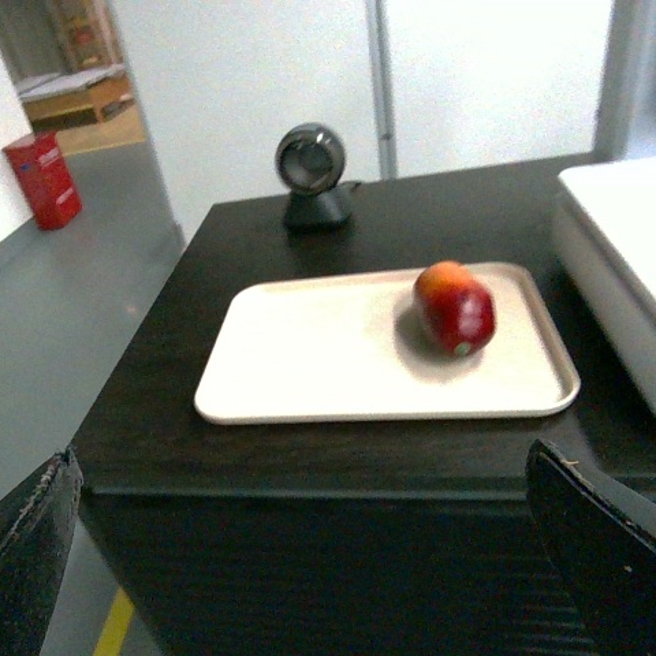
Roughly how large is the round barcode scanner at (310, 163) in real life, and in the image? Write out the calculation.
True span ≈ 13.7 cm
Endpoints: (305, 123), (319, 229)
Span in pixels = √((319 - 305)² + (229 - 123)²) = 107 px
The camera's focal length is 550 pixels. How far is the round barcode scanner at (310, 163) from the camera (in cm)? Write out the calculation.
Distance = focal length × true span / span in pixels = 550 × 13.7 / 107 = 70.4 cm
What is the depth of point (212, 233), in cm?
82.3
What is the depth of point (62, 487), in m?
0.093
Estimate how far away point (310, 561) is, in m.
0.440
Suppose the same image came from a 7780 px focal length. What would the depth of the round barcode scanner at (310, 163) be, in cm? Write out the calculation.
Distance = focal length × true span / span in pixels = 7780 × 13.7 / 107 = 996.1 cm
